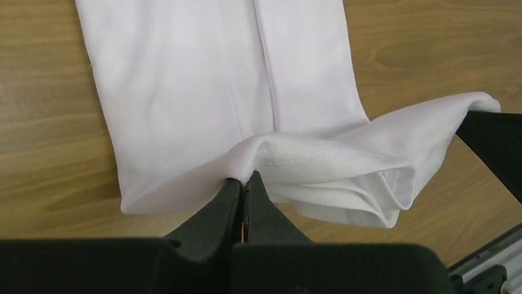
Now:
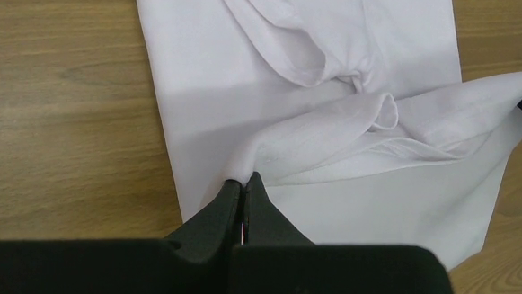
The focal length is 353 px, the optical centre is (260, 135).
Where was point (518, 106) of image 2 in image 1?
moved
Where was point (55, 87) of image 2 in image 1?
out of view
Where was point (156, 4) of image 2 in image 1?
out of view
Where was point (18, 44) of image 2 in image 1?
out of view
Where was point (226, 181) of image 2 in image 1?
on the gripper
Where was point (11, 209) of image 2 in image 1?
out of view
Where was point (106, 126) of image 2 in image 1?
out of view
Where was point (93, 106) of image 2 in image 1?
out of view
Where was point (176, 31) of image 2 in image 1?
out of view
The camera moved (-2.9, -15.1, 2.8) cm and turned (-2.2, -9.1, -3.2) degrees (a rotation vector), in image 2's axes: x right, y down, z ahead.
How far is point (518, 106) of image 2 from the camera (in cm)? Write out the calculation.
Same point in image 1: it moved, so can't triangulate
Depth by eye ≈ 20.6 cm
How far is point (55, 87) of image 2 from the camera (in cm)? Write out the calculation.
Same point in image 1: out of view, so can't triangulate
Depth by eye ≈ 18.0 cm
